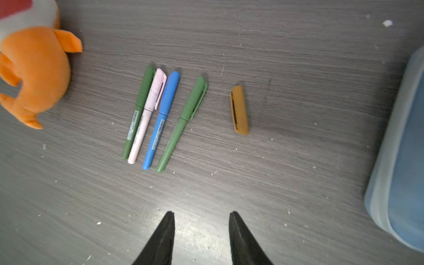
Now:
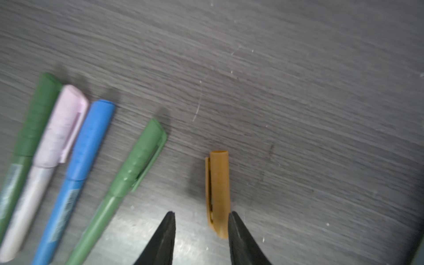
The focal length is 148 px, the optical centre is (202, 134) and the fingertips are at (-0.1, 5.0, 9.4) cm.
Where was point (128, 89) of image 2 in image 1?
[185, 66]
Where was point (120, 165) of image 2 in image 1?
[183, 107]
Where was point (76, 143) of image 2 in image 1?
[163, 96]
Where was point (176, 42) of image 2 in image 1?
[208, 37]
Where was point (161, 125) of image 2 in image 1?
[204, 78]
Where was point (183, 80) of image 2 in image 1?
[213, 55]
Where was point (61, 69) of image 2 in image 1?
[152, 64]
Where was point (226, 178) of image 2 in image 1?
[242, 101]
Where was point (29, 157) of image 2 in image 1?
[142, 107]
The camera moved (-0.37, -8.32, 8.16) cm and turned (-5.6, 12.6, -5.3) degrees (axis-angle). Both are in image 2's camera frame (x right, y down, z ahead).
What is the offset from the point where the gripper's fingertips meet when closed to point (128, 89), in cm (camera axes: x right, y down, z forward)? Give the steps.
Match in image 1: (185, 66)
Lens distortion: small, but non-square pixels can throw off triangulation
Estimated depth: about 11.3 cm
Right of the camera: about -5.7 cm
Down from the camera: about -3.2 cm
Offset = (right, down, depth) - fingertips = (-5.7, -3.2, 11.3) - (-0.1, 5.0, 9.4) = (-5.6, -8.2, 1.9) cm
Is that point where the fingertips would close? no
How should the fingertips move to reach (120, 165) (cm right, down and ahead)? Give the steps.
Match in image 1: (183, 107)
Lens distortion: small, but non-square pixels can throw off triangulation
Estimated depth: about 11.5 cm
Right of the camera = (x - centre x) * depth / focal length = (120 - 202) * 11.5 / 148 = -6.4 cm
Down from the camera = (y - centre y) * depth / focal length = (165 - 134) * 11.5 / 148 = 2.4 cm
Offset = (right, down, depth) - fingertips = (-6.4, 2.4, 11.5) - (-0.1, 5.0, 9.4) = (-6.3, -2.6, 2.1) cm
Is that point where the fingertips would close? no
